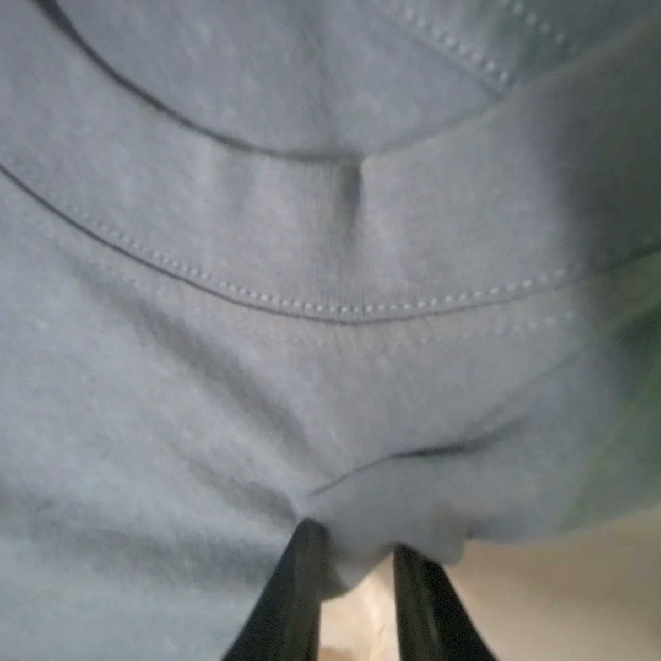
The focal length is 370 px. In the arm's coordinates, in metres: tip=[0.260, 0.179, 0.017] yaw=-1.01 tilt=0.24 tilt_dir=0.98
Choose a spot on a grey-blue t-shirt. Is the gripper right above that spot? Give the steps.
Grey-blue t-shirt: at (264, 265)
Going straight down, the gripper lands at: (363, 540)
Error right in the image ≈ -0.017 m
Error up in the image ≈ 0.066 m
Image right, in the arm's axes = (cos(yaw), sin(yaw)) = (cos(-1.01), sin(-1.01)) = (0.532, -0.847)
Image up, in the arm's axes = (-sin(yaw), cos(yaw)) = (0.847, 0.532)
Move = error right × image right + error up × image up = -0.017 × (0.532, -0.847) + 0.066 × (0.847, 0.532) = (0.047, 0.050) m
Goal = tip + move = (0.260, 0.179) + (0.047, 0.050) = (0.307, 0.229) m
Length of the move = √(0.047² + 0.050²) = 0.069 m
Lined up (within 0.02 m)? 0.069 ≥ 0.02, so no
